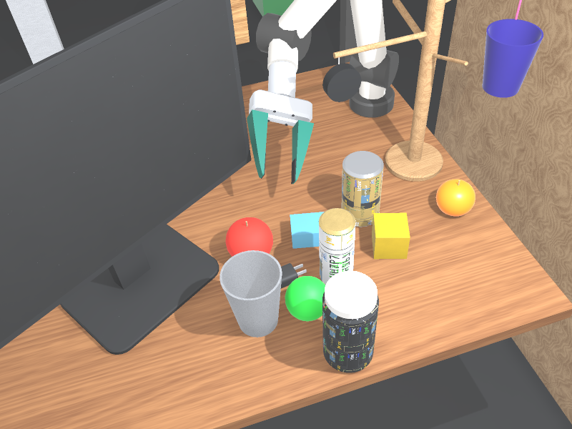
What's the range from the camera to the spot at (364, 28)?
1022 mm

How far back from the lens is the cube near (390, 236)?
889 mm

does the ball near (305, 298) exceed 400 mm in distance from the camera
yes

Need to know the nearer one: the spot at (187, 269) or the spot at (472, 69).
the spot at (187, 269)

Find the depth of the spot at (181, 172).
861 mm

